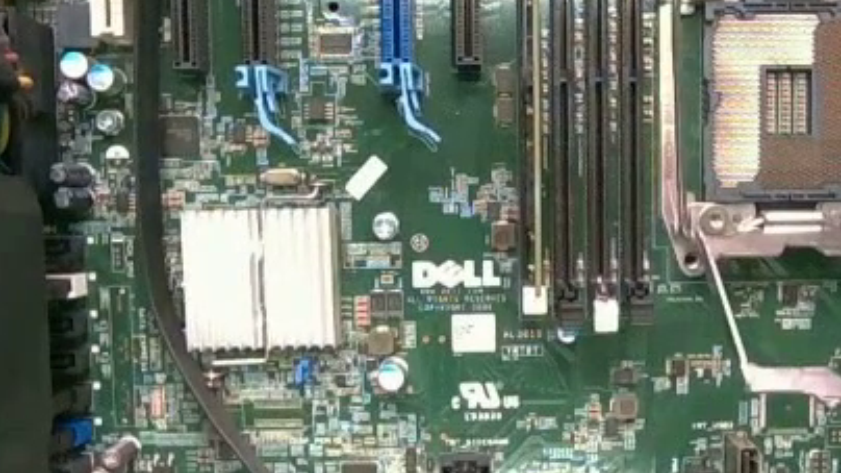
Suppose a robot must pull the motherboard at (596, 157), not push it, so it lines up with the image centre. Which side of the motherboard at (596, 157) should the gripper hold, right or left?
left
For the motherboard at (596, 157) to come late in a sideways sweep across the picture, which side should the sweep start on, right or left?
left
